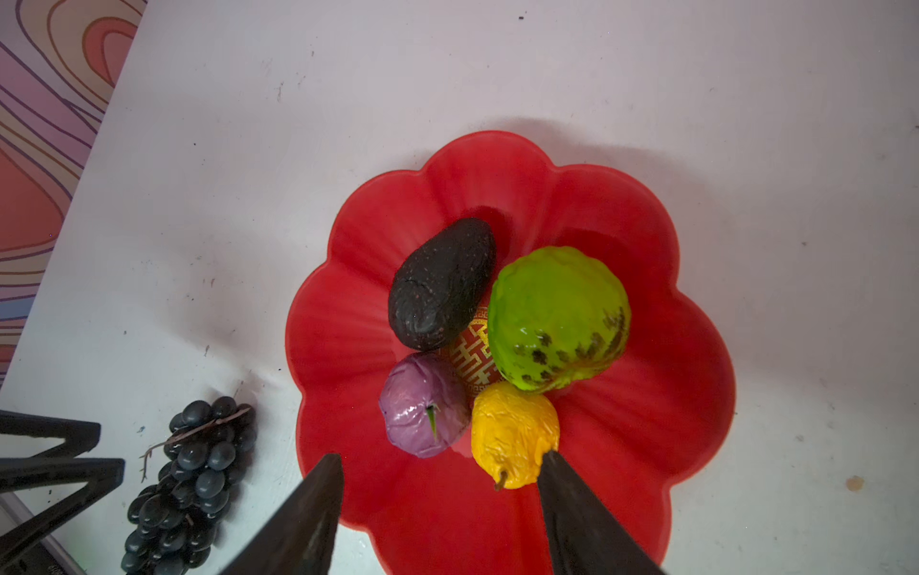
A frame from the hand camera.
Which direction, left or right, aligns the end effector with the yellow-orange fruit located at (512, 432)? right
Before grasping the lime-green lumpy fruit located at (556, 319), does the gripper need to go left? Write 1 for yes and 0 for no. 0
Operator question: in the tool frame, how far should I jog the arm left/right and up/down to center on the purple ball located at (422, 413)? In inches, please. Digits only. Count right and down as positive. (-0.4, 2.2)
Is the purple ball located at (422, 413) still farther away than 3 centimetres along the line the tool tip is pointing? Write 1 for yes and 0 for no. 1
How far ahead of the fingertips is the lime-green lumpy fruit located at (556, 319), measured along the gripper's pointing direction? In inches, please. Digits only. 2.6
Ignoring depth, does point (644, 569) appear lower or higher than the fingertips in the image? lower
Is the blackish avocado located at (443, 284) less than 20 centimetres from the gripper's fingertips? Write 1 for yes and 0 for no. 1
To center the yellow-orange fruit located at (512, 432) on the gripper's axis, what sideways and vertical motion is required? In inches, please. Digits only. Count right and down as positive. (1.6, 2.2)
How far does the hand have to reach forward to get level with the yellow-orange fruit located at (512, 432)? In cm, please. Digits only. 5.8
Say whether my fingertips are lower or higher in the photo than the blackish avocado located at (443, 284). lower
